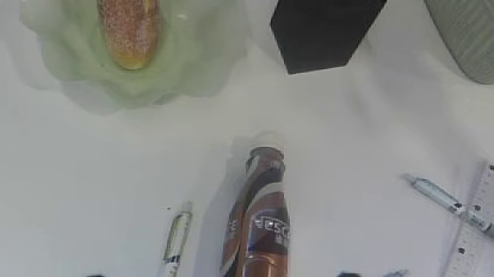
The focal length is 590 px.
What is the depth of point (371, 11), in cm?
56.7
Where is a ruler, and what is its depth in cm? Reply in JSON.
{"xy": [471, 233], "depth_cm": 59.0}
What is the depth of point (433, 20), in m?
0.709
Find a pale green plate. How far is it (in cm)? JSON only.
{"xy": [68, 28], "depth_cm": 60.7}
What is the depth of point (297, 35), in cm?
60.6
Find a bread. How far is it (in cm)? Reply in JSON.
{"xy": [128, 1], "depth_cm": 56.9}
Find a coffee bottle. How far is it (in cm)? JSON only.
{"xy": [260, 235], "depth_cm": 49.4}
